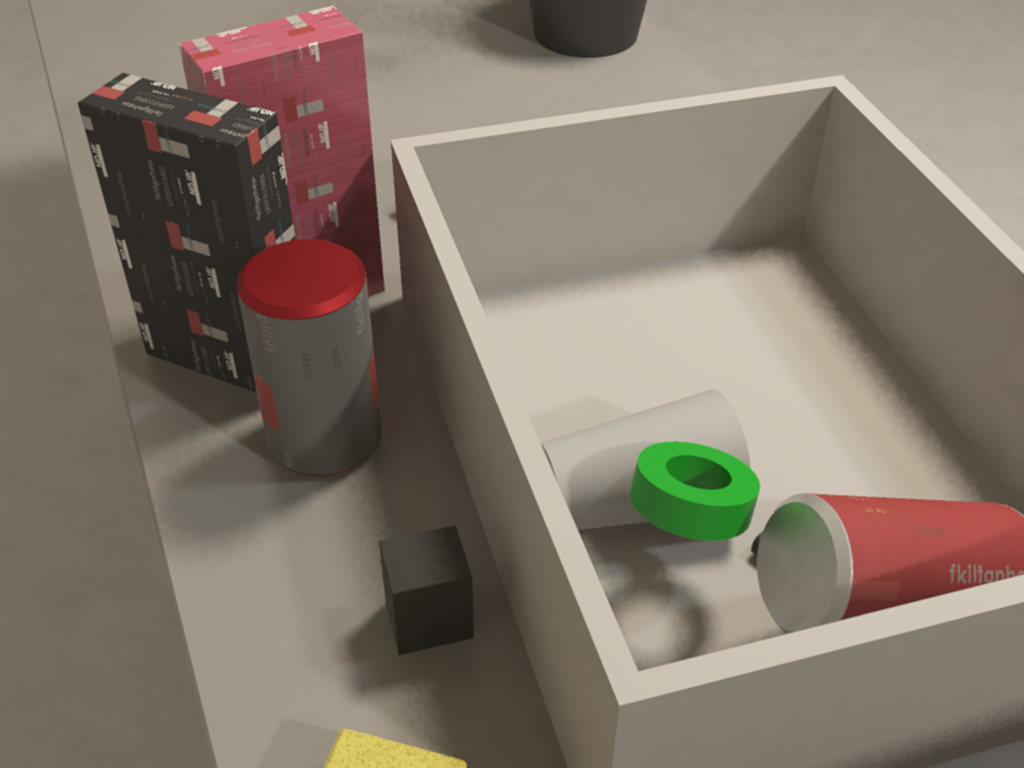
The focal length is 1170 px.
the box at pixel [188, 212] depth (millimeters):
631
range to the surface at [797, 408] (millimeters):
698
depth to the block at pixel [427, 589] (millimeters):
543
